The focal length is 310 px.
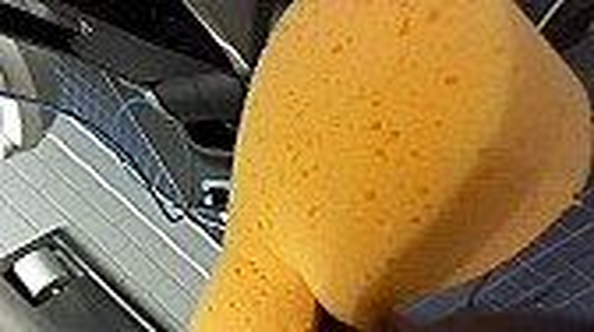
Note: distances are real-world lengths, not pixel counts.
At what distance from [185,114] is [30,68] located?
340 mm

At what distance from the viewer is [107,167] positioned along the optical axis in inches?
42.83

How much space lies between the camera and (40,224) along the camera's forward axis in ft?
2.90

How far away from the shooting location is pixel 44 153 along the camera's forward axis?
102.4 centimetres

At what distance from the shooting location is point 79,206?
958 mm

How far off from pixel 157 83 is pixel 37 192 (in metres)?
0.88

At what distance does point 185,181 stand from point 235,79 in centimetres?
27.6

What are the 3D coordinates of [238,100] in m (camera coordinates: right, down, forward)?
(-0.050, -0.068, 0.308)

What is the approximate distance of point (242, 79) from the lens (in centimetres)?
28.0

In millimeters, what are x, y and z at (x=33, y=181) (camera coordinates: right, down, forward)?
(-791, 41, 951)

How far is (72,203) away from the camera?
95.7 centimetres

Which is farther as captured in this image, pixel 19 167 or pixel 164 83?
pixel 19 167

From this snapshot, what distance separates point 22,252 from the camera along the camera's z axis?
2.700ft

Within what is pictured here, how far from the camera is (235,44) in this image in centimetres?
24.9

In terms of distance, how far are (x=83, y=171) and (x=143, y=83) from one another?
2.918 feet

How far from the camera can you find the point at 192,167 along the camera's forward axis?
49.1 centimetres

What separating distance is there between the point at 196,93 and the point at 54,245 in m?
0.83

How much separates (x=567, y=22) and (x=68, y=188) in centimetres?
120.0

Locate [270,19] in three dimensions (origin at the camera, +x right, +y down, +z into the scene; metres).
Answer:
(-0.015, -0.124, 0.255)
